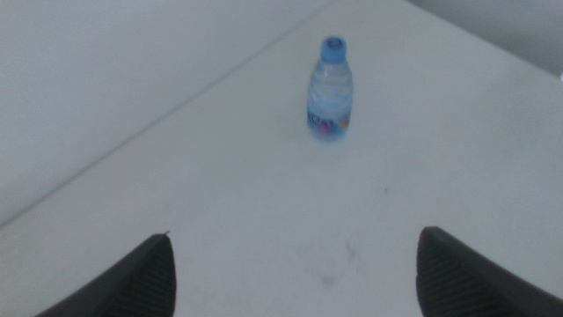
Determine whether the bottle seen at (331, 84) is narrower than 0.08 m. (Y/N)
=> Y
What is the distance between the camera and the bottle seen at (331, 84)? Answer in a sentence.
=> The bottle seen at (331, 84) sits 52.0 cm from the camera.
